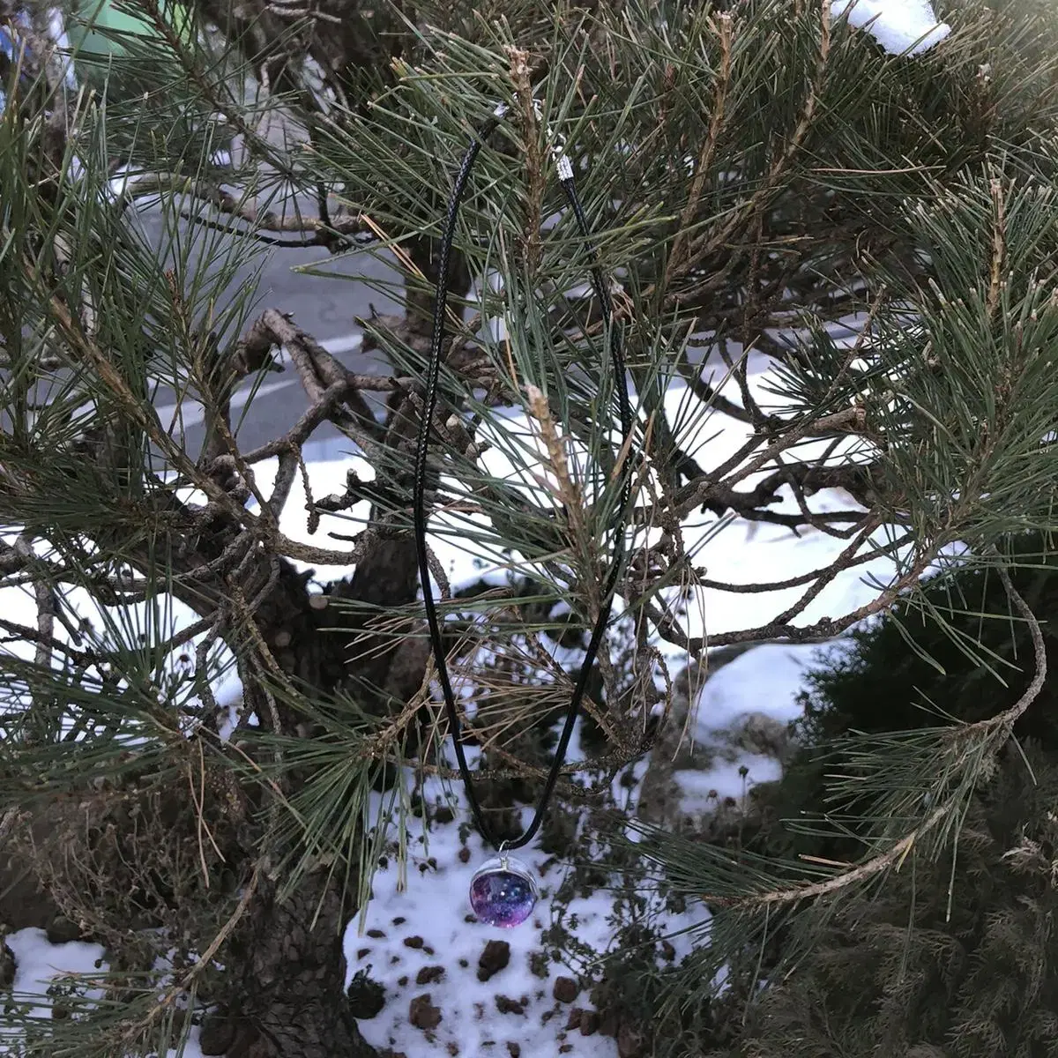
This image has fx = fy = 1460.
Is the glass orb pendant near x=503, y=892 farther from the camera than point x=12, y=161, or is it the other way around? The glass orb pendant near x=503, y=892 is further.
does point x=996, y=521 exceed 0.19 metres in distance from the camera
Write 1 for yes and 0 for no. 1
